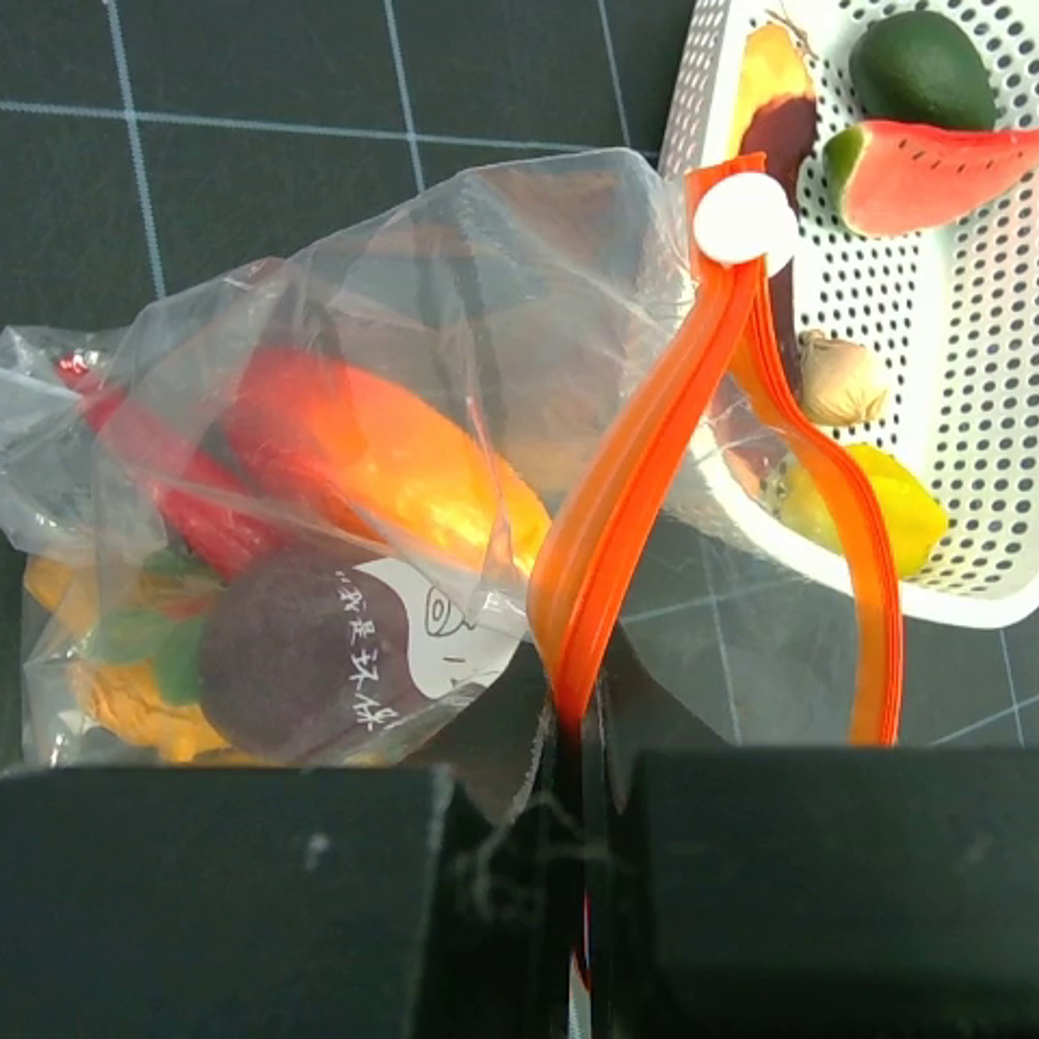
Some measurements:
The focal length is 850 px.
Measure the width of the white slider at (741, 221) from the image.
1.4 cm
Work out how far the basket at (972, 308) is from the camera's viewpoint.
47.4 cm
How far does the red chili at (217, 531) lie from the point of view of this shot?
24.0 cm
